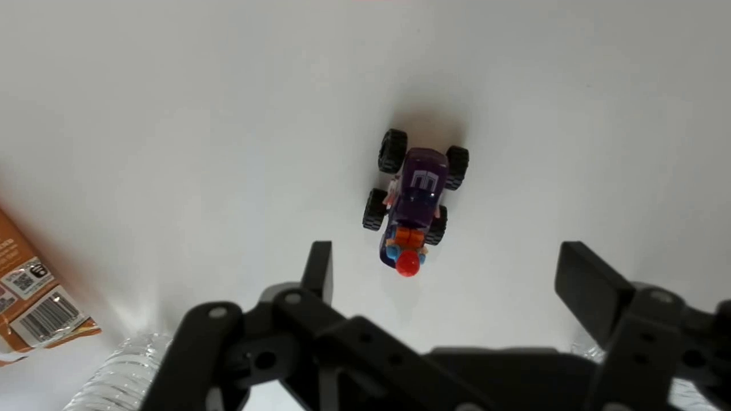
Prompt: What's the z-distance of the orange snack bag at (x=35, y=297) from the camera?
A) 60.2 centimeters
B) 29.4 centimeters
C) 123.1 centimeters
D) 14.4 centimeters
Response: B

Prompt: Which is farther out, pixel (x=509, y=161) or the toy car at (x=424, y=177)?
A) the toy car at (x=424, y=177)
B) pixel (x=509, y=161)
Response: B

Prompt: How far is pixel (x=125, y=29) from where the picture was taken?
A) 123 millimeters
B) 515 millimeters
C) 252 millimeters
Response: C

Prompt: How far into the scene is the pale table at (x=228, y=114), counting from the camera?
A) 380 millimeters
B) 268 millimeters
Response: B

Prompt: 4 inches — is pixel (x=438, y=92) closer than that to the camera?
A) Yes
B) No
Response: B

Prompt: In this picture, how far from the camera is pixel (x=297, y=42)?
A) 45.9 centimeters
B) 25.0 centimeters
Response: B

